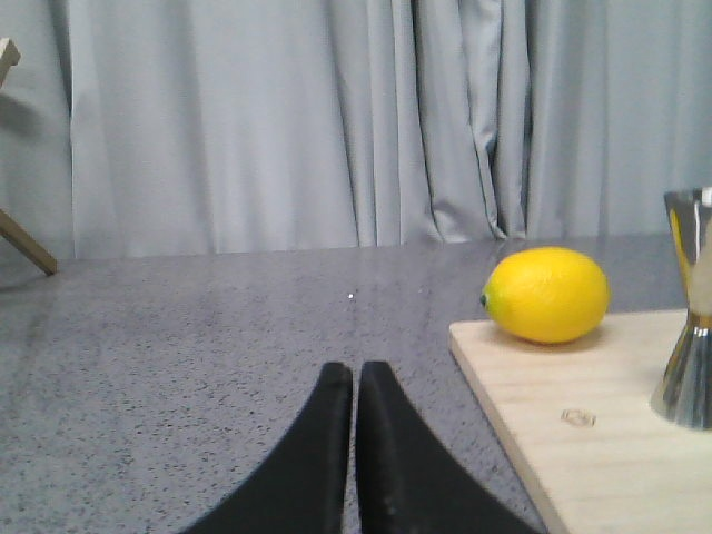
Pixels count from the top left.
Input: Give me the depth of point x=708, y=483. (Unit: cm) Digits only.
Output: 25.0
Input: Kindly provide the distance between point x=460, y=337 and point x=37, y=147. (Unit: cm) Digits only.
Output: 59.2
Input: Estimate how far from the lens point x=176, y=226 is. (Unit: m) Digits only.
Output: 0.741
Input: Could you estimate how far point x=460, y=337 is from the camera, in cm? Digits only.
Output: 40.5
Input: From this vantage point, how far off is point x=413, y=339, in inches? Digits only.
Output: 17.8
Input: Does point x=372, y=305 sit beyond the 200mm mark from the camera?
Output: yes
